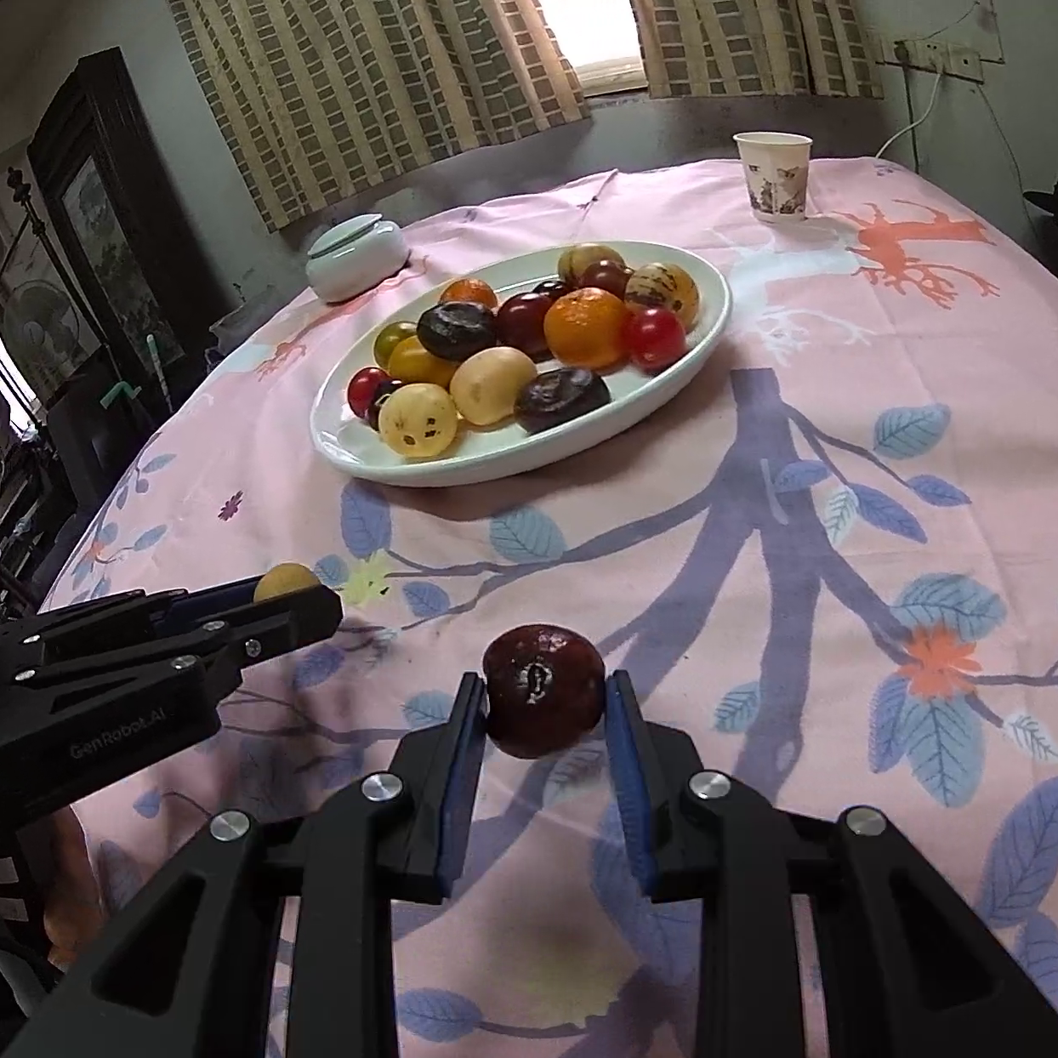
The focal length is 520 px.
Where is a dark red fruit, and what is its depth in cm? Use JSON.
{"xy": [547, 677], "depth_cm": 12.1}
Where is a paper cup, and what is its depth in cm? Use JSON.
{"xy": [774, 159], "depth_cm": 32.2}
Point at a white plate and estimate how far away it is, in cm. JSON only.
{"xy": [504, 451], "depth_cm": 19.9}
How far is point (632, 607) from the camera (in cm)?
17.9
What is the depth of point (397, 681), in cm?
18.5
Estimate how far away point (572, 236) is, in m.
0.467
